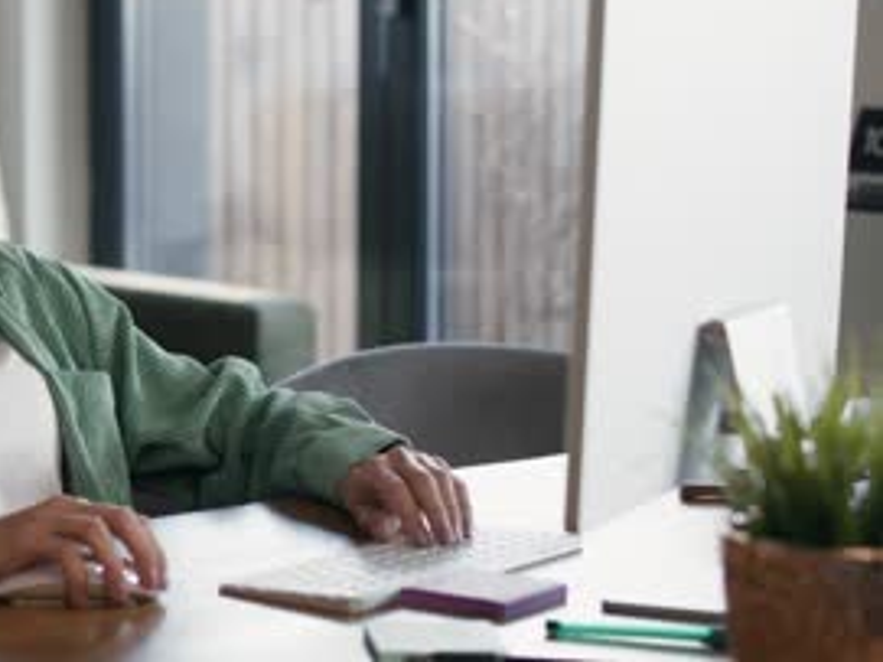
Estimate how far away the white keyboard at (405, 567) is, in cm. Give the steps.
Opposite edges: (219, 591), (580, 546)
Physical size across the view ≈ 24.5 cm
Size in pixels = √((580 - 219)² + (591 - 546)²) = 364 px
Focal length ≈ 3950 px
Distance = focal length · physical size / size in pixels = 3950 · 24.5 / 364 = 265.9 cm
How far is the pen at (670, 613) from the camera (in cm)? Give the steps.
Opposite edges: (600, 606), (726, 619)
Physical size across the view ≈ 8.2 cm
Size in pixels = √((726 - 600)² + (619 - 606)²) = 127 px
Distance = focal length · physical size / size in pixels = 3950 · 8.2 / 127 = 255.0 cm
